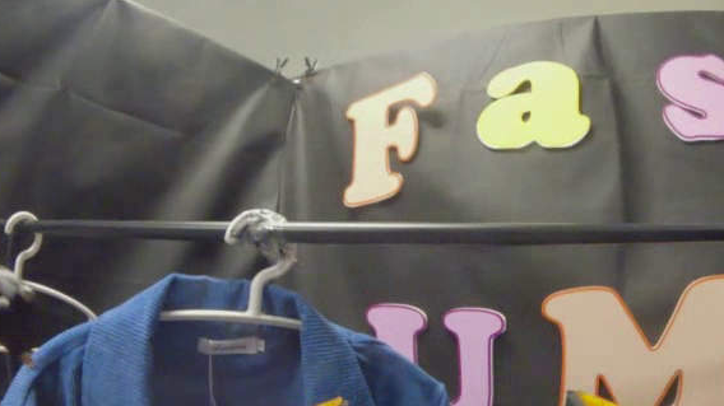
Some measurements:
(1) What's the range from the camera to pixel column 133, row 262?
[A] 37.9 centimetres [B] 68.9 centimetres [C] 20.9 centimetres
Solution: B
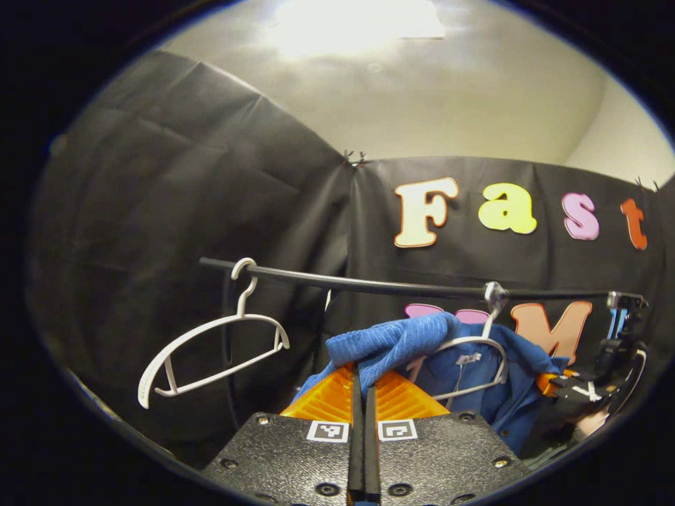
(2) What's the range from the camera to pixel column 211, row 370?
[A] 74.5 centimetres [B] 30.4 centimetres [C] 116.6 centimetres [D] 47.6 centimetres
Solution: D
